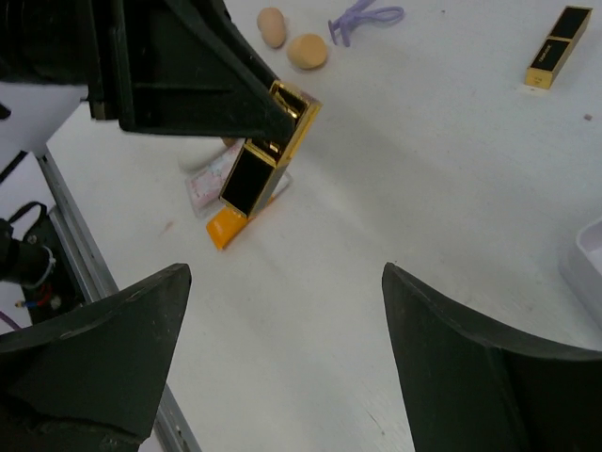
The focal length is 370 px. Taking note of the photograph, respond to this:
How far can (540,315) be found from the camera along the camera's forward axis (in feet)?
0.948

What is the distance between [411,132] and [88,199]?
1.656 feet

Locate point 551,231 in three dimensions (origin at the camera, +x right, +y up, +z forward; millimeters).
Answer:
(210, 0, 306)

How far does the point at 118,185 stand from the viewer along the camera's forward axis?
0.571 m

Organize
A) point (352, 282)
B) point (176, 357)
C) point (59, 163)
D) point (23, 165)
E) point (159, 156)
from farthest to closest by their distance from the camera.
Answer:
point (23, 165) → point (59, 163) → point (159, 156) → point (176, 357) → point (352, 282)

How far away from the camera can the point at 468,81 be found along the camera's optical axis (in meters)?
0.384

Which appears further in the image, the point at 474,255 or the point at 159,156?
the point at 159,156

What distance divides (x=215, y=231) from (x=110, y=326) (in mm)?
355

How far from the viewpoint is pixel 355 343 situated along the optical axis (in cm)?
34.1

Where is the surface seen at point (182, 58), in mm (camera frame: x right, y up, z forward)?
(-56, 82, 173)

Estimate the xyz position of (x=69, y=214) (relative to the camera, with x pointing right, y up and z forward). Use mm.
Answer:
(-386, 29, 607)

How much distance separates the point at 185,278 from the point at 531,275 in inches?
11.10

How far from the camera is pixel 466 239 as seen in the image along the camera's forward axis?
0.332m

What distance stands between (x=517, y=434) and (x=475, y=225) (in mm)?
298

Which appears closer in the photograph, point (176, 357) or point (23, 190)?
point (176, 357)

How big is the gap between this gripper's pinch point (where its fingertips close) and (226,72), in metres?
0.098

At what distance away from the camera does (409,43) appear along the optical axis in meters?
0.432

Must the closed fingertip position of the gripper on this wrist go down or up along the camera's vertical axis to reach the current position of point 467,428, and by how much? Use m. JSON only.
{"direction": "down", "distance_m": 0.025}

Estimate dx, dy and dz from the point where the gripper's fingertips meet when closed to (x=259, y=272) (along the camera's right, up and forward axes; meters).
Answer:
(-0.041, -0.029, 0.261)

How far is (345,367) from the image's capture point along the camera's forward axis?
337mm

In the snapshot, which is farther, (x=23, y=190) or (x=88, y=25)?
(x=23, y=190)

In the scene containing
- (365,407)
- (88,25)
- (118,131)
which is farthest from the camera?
(118,131)

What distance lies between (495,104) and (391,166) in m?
0.117

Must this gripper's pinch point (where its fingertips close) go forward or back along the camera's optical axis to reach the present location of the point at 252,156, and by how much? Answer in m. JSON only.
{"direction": "forward", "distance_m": 0.043}

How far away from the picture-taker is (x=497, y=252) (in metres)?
0.318

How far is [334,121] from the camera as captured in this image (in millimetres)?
439

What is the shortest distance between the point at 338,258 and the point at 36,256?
0.448 meters
